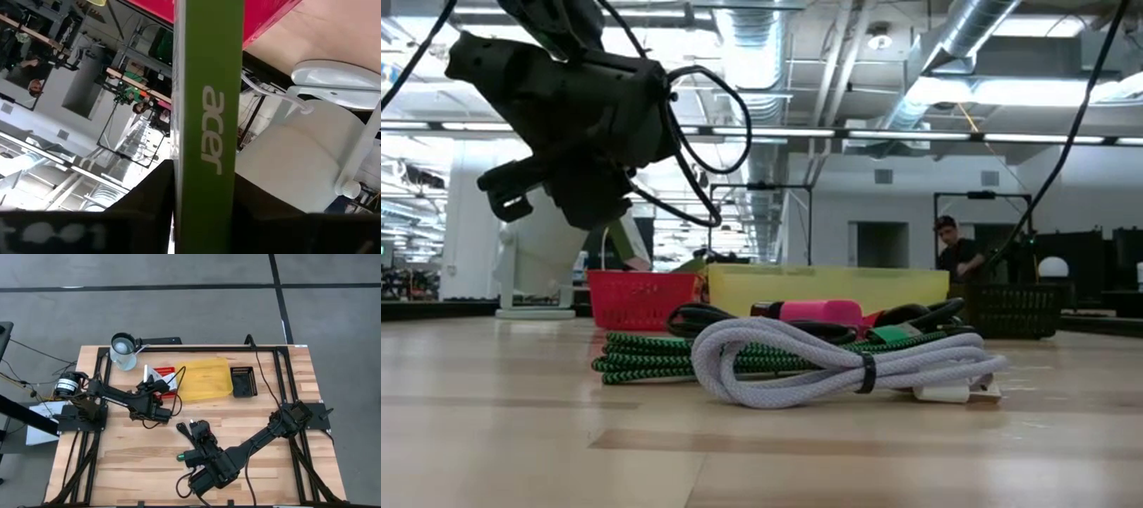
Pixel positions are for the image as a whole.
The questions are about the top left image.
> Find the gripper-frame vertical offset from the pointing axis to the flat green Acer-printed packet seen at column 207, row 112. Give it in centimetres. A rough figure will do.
up by 4cm
